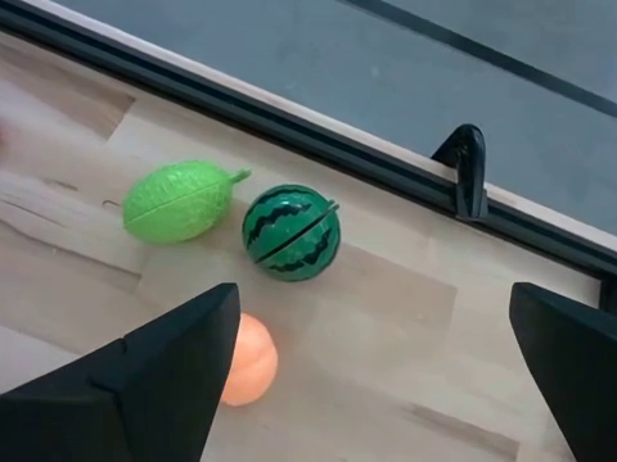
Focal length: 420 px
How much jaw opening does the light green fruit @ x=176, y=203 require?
46 millimeters.

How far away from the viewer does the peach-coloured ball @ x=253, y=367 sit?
234 millimeters.

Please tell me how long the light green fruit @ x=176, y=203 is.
65 millimeters.

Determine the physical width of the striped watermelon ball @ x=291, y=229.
59 millimeters.

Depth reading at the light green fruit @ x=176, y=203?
251 millimeters.

